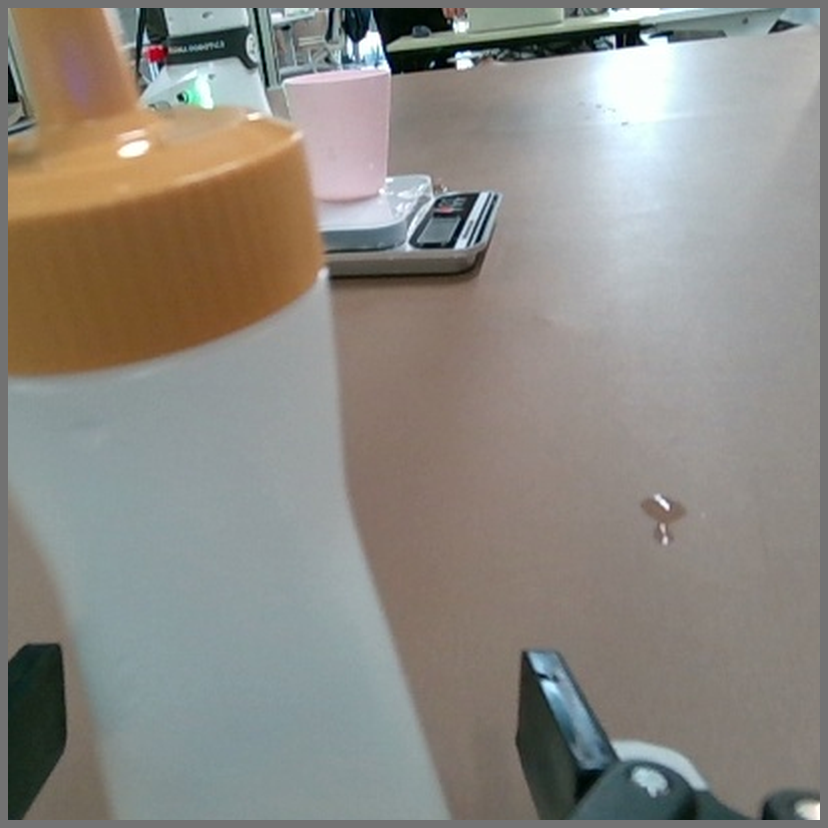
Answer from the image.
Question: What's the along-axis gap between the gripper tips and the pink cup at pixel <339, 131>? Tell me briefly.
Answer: About 39.0 cm, forward only.

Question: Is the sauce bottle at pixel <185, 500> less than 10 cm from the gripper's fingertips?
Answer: Yes.

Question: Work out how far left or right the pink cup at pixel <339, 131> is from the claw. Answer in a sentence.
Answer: I'd say 0.8 cm right.

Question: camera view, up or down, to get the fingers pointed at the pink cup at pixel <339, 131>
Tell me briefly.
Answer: Up.

